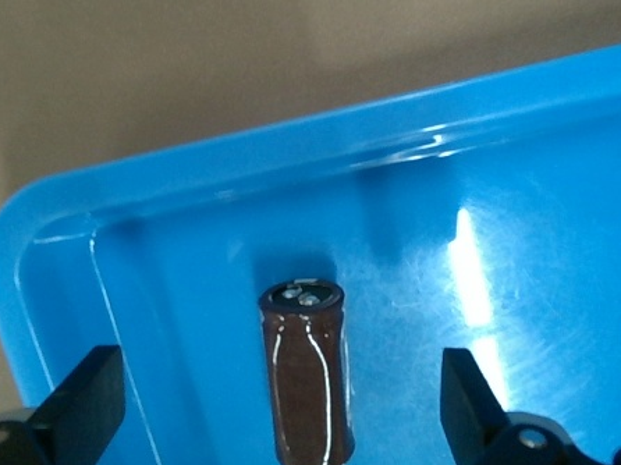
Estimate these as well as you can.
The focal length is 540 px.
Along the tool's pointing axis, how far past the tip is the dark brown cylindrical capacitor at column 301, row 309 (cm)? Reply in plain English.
Ignoring sideways offset, the dark brown cylindrical capacitor at column 301, row 309 is ahead of the fingertips along the approach axis by 1.6 centimetres.
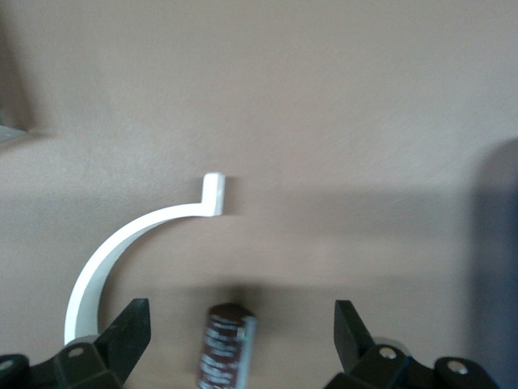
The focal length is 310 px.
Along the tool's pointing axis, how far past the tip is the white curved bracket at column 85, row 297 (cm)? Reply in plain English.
Ignoring sideways offset, the white curved bracket at column 85, row 297 is ahead of the fingertips along the approach axis by 2.6 centimetres.
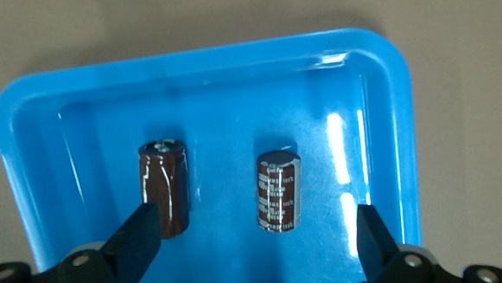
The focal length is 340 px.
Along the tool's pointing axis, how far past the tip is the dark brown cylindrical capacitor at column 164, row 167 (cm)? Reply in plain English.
Ignoring sideways offset, the dark brown cylindrical capacitor at column 164, row 167 is ahead of the fingertips along the approach axis by 5.3 centimetres.
